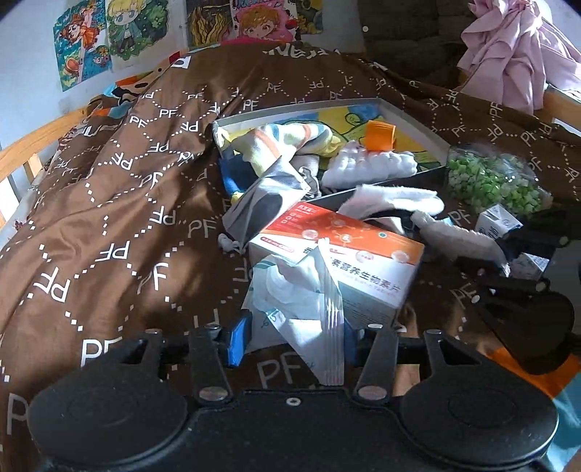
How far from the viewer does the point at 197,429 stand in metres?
0.05

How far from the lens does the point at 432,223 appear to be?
0.22 m

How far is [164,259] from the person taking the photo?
0.731ft

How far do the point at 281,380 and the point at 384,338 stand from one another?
100mm

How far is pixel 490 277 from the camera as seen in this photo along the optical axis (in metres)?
0.16

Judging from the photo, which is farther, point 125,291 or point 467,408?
point 125,291

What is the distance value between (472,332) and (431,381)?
0.18 meters

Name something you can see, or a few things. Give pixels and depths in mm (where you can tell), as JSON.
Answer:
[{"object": "white plastic tissue pack", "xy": [290, 301], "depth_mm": 135}, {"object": "brown patterned quilt", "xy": [127, 181], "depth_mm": 282}, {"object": "wooden rail", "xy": [36, 145]}]

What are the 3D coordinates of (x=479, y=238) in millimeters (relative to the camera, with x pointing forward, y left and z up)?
(181, -149, 9)

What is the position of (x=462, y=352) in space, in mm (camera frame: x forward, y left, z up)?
(75, -58, -35)

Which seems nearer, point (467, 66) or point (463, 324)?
point (463, 324)

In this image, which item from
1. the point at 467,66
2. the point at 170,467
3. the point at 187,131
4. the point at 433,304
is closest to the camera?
the point at 170,467

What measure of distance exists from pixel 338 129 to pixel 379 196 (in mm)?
298

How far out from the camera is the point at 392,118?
48.6cm

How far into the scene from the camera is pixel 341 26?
32.86 inches

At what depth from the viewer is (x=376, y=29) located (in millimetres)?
619

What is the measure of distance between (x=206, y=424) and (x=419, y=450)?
0.150 ft

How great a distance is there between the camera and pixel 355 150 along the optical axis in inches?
14.56
